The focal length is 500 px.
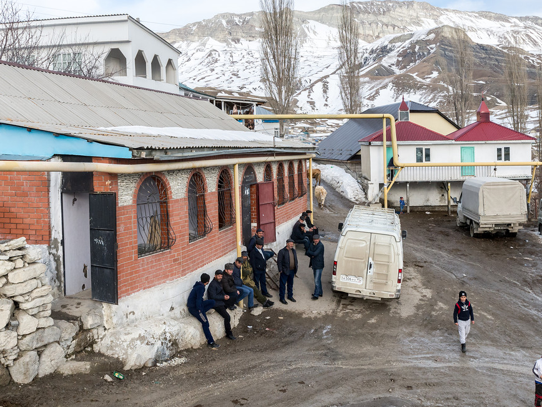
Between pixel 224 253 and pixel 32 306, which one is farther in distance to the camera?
pixel 224 253

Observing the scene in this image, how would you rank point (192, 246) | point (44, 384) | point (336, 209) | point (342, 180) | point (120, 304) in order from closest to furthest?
point (44, 384)
point (120, 304)
point (192, 246)
point (336, 209)
point (342, 180)

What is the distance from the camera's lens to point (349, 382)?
29.1ft

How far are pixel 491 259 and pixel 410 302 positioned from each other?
7083 mm

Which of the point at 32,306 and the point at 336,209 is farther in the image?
the point at 336,209

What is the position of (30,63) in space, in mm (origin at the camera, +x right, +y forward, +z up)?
(-12937, 26510, 7516)

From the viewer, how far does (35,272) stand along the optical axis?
7426 millimetres

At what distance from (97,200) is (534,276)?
14.7m

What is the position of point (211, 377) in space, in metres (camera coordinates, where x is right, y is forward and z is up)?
(-1.03, 8.66, -3.02)

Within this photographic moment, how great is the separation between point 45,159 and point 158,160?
6.72ft

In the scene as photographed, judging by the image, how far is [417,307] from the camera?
13.4m

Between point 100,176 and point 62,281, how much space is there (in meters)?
2.12

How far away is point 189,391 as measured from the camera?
314 inches

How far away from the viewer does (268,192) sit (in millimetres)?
15880

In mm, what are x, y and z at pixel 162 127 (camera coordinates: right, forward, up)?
(-2809, 12876, 1974)

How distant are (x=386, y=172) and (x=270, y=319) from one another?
62.3 feet

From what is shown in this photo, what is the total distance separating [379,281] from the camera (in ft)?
41.5

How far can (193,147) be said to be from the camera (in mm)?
10298

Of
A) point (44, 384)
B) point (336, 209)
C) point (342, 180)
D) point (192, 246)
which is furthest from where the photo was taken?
point (342, 180)

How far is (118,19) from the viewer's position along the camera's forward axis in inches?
1167

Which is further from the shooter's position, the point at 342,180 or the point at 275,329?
the point at 342,180

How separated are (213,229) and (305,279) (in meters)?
3.97

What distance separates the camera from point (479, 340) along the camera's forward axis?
11441 millimetres
